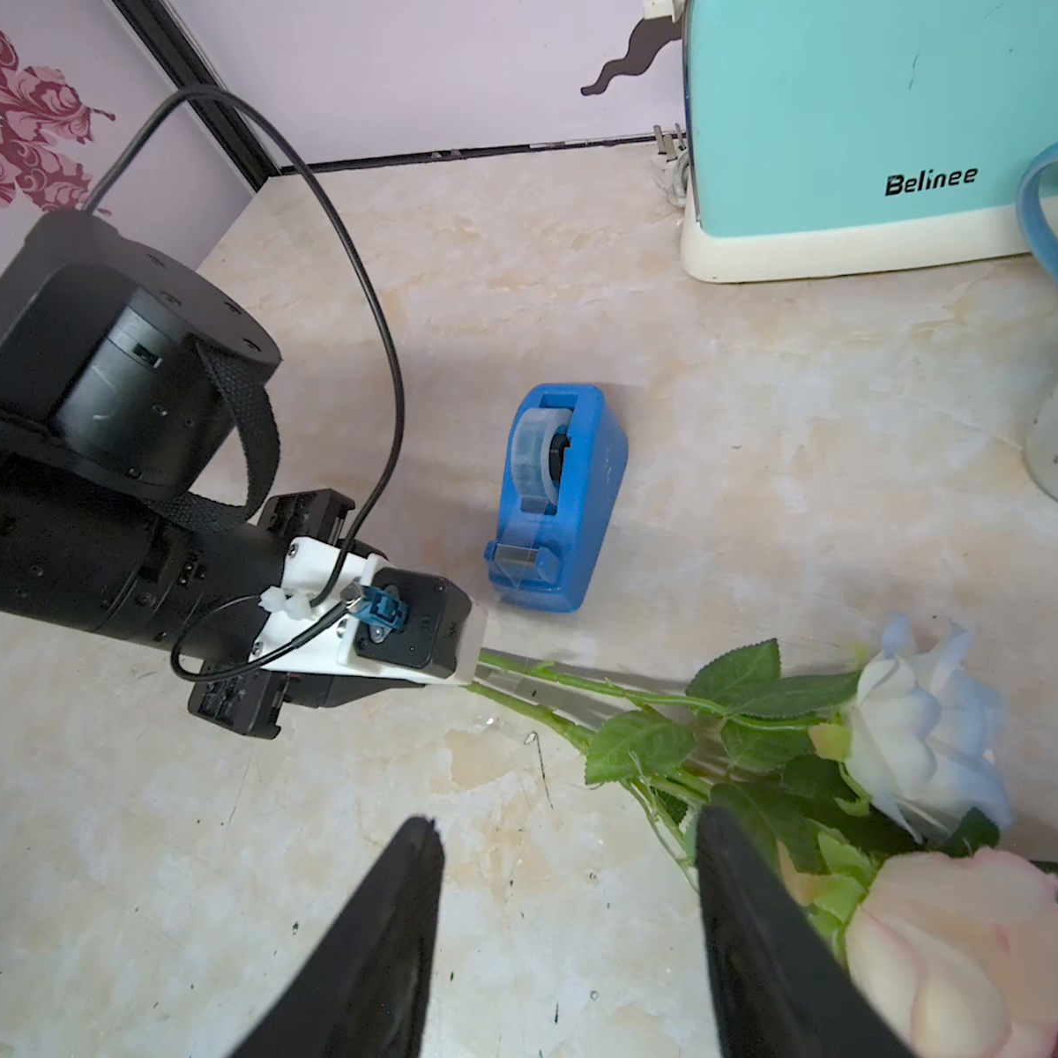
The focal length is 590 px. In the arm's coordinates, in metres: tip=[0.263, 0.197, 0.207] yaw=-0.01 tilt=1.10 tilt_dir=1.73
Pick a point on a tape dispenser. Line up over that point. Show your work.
Tape dispenser: pixel (566, 457)
Where the gripper would land: (715, 911)
Gap right in the image ≈ -0.049 m
Gap up in the image ≈ 0.197 m
Image right, in the arm's axes = (cos(yaw), sin(yaw)) = (cos(-0.01), sin(-0.01)) = (1.000, -0.010)
Image up, in the arm's axes = (-sin(yaw), cos(yaw)) = (0.010, 1.000)
Move = gap right × image right + gap up × image up = -0.049 × (1.000, -0.010) + 0.197 × (0.010, 1.000) = (-0.047, 0.197) m
Goal = tip + move = (0.263, 0.197) + (-0.047, 0.197) = (0.216, 0.394) m
Distance to move = √((-0.047)² + 0.197²) = 0.203 m
Lined up before moving (within 0.02 m)? 0.203 ≥ 0.02, so no
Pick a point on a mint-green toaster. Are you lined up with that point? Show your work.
Mint-green toaster: pixel (872, 115)
Where the gripper would land: (715, 911)
Gap right in the image ≈ 0.135 m
Gap up in the image ≈ 0.315 m
Image right, in the arm's axes = (cos(yaw), sin(yaw)) = (cos(-0.01), sin(-0.01)) = (1.000, -0.010)
Image up, in the arm's axes = (-sin(yaw), cos(yaw)) = (0.010, 1.000)
Move = gap right × image right + gap up × image up = 0.135 × (1.000, -0.010) + 0.315 × (0.010, 1.000) = (0.138, 0.314) m
Goal = tip + move = (0.263, 0.197) + (0.138, 0.314) = (0.401, 0.511) m
Distance to move = √(0.138² + 0.314²) = 0.343 m
Lined up (within 0.02 m)? 0.343 ≥ 0.02, so no
